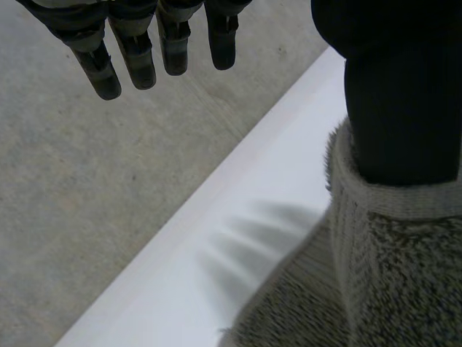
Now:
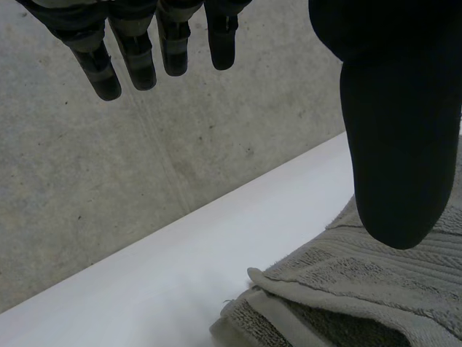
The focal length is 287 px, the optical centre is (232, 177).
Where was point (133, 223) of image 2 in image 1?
[190, 167]
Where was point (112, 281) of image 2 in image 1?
[199, 223]
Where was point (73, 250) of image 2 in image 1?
[142, 213]
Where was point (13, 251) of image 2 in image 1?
[84, 232]
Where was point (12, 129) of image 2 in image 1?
[25, 104]
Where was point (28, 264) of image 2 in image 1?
[104, 241]
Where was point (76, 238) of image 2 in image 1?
[139, 201]
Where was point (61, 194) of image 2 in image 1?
[105, 159]
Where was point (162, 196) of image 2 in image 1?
[208, 129]
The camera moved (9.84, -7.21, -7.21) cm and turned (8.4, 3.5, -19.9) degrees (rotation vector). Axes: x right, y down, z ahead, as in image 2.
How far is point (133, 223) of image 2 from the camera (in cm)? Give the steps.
Match in image 1: (190, 167)
Lens distortion: small
Without the rotation = (190, 167) rotated by (-8.4, -3.5, 19.9) degrees = (171, 192)
Parallax in x = 171 − 133 = 38 px
Pixels from centre = 171 − 232 = -61 px
Depth = (focal length × move right − pixels from centre × move ahead) / parallax = (287 × 9.84 − (-61) × (-7.21)) / 38 = (2824.08 − 439.81) / 38 = 2384.27 / 38 = 62.7 cm
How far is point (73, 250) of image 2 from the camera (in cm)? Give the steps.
Match in image 1: (142, 213)
Lens distortion: small
Without the rotation = (142, 213) rotated by (-8.4, -3.5, 19.9) degrees = (106, 219)
Parallax in x = 106 − 73 = 33 px
Pixels from centre = 106 − 232 = -126 px
Depth = (focal length × move right − pixels from centre × move ahead) / parallax = (287 × 9.84 − (-126) × (-7.21)) / 33 = (2824.08 − 908.46) / 33 = 1915.62 / 33 = 58.0 cm
